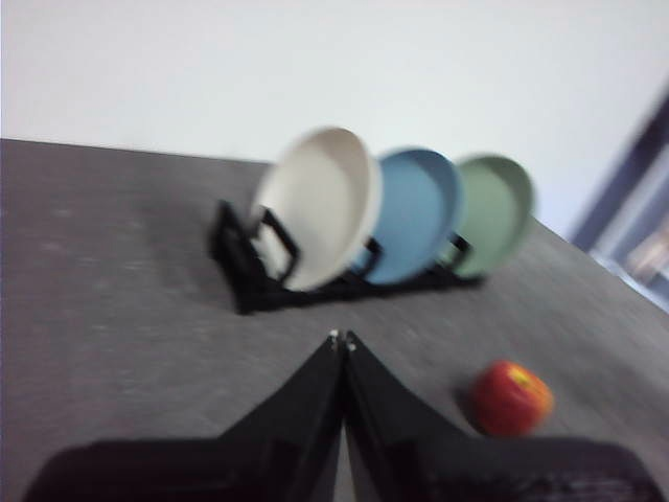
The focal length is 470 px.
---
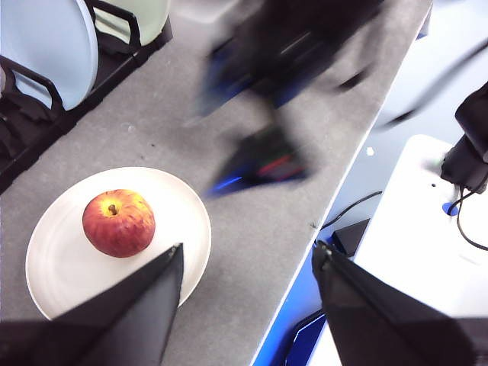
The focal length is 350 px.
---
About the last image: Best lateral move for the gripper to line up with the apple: left.
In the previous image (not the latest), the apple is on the right.
